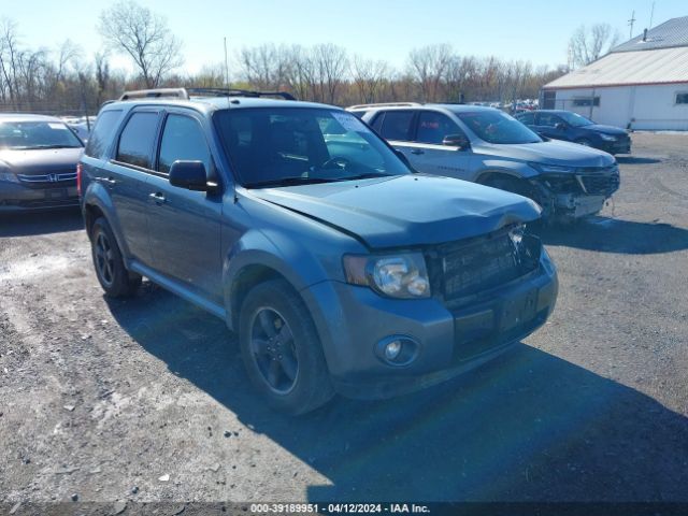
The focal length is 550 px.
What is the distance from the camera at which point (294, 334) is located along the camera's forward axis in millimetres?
3164

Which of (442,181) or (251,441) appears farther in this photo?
(442,181)

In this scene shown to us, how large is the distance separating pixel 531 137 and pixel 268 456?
7249 millimetres

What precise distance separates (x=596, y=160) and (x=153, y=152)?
6066mm

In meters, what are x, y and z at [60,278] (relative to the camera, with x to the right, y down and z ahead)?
(-3.37, 0.25, 6.51)

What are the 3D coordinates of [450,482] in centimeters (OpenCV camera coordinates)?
(56, 117, 286)

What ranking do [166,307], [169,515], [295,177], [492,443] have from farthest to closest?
[166,307]
[295,177]
[492,443]
[169,515]

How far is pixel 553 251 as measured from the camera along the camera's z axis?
7125 mm

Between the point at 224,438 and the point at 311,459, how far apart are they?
0.58m

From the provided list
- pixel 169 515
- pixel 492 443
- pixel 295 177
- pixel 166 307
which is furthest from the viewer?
pixel 166 307

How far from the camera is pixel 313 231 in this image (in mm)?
3086

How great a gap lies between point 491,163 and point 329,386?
5.57 meters

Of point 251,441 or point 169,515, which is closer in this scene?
point 169,515

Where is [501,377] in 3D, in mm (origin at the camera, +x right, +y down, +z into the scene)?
(1121, 853, 3887)

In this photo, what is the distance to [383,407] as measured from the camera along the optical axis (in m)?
3.59

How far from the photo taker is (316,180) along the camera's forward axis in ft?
13.1

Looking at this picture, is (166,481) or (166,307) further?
(166,307)

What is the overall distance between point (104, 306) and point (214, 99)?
98.8 inches

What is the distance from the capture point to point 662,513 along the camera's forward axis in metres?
2.57

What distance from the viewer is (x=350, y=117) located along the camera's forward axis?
5.04 m

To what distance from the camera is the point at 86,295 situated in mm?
5918

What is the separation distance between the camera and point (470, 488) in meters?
2.81

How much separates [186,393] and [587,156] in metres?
6.51
